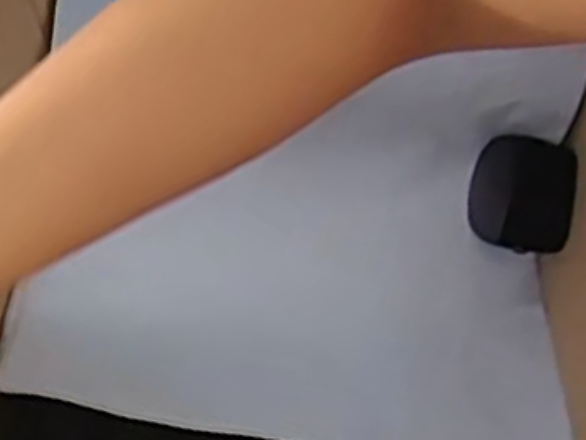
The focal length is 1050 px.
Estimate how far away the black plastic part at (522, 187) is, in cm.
55.7
